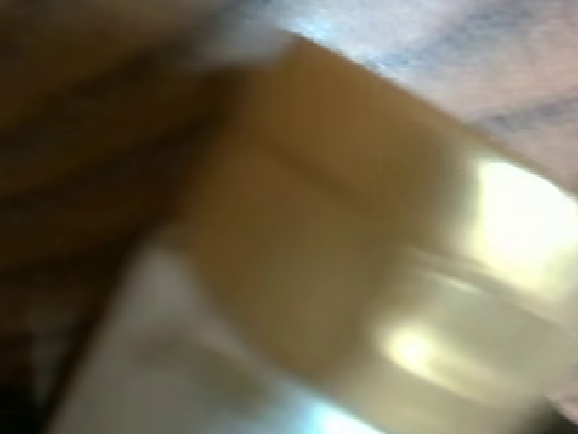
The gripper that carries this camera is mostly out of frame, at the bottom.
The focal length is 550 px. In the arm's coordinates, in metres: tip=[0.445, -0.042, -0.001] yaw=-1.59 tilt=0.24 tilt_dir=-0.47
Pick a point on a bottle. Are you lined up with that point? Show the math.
Bottle: at (364, 422)
Going straight down, the gripper lands at: (242, 415)
Error right in the image ≈ 0.013 m
Error up in the image ≈ 0.015 m
Image right, in the arm's axes = (cos(yaw), sin(yaw)) = (cos(-1.59), sin(-1.59)) = (-0.019, -1.000)
Image up, in the arm's axes = (-sin(yaw), cos(yaw)) = (1.000, -0.019)
Move = error right · image right + error up · image up = 0.013 · (-0.019, -1.000) + 0.015 · (1.000, -0.019) = (0.015, -0.013) m
Goal = tip + move = (0.445, -0.042) + (0.015, -0.013) = (0.460, -0.055) m
Distance to move = √(0.015² + (-0.013)²) = 0.01985 m
Lined up (within 0.02 m)? 0.01985 < 0.02, so yes
